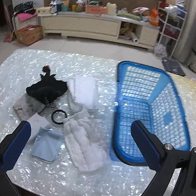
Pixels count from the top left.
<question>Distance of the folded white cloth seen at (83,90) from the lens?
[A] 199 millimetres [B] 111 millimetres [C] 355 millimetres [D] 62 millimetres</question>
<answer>C</answer>
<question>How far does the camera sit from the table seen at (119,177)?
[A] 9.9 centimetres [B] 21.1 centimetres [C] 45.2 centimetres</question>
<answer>B</answer>
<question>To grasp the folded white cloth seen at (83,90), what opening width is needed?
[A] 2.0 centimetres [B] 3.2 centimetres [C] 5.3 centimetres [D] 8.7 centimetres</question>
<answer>D</answer>
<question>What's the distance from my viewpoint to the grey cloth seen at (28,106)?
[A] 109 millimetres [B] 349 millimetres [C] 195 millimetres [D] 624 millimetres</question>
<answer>B</answer>
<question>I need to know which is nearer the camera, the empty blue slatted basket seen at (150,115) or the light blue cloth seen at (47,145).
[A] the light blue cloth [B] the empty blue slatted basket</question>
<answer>A</answer>
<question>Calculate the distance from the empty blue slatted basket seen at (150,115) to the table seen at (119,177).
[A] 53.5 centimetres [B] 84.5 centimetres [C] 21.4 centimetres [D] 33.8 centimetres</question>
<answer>C</answer>
